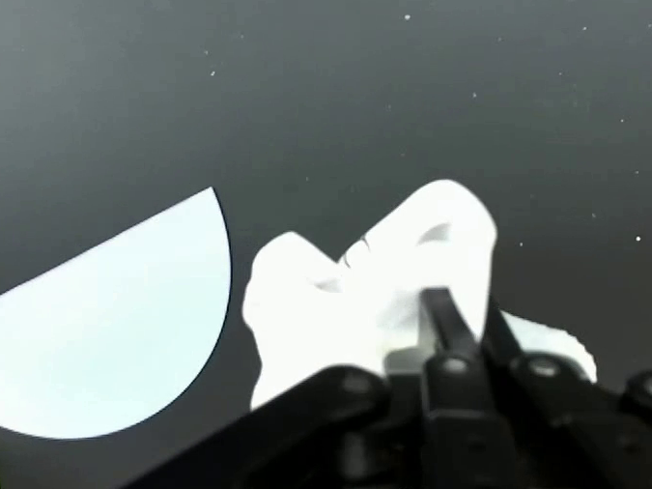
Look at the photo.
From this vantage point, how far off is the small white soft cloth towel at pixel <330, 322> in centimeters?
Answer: 19.2cm.
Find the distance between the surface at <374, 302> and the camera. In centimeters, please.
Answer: 18.4cm.
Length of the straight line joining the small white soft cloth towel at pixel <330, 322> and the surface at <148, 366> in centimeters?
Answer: 32.2cm.
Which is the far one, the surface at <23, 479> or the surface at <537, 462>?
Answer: The surface at <23, 479>.
